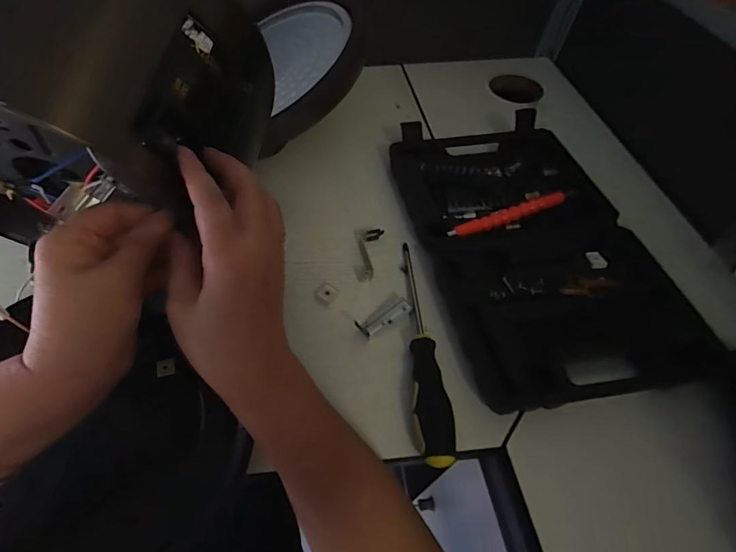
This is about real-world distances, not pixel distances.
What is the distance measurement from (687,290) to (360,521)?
1.404 feet

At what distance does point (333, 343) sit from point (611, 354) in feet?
0.820

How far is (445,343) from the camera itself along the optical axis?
39.6cm

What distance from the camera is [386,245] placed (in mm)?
458

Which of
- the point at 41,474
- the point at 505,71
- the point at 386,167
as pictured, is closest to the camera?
the point at 41,474

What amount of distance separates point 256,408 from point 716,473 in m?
0.377

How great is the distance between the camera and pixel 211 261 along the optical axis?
209 mm

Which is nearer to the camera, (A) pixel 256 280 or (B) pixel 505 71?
(A) pixel 256 280

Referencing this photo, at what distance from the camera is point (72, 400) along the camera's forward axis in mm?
203

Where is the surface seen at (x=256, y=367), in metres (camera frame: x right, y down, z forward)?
(-0.061, 0.050, 0.220)

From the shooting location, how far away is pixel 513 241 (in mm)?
453

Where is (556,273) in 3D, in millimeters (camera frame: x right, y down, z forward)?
(184, -2, 437)

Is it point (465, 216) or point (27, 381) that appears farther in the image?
point (465, 216)

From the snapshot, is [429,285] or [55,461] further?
[429,285]

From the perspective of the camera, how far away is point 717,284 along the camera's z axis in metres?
0.470

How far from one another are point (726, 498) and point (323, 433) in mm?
323

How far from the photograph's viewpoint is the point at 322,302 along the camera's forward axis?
40.5 centimetres

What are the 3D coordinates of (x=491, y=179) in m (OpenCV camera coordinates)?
(0.144, -0.114, 0.515)

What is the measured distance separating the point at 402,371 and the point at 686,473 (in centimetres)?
23.3

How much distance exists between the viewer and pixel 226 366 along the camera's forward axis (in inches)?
8.56

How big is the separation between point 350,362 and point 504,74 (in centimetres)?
58.3

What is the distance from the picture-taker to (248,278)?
0.214 meters

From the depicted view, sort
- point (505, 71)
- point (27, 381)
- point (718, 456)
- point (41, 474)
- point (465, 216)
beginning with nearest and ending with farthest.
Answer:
point (27, 381) → point (41, 474) → point (718, 456) → point (465, 216) → point (505, 71)
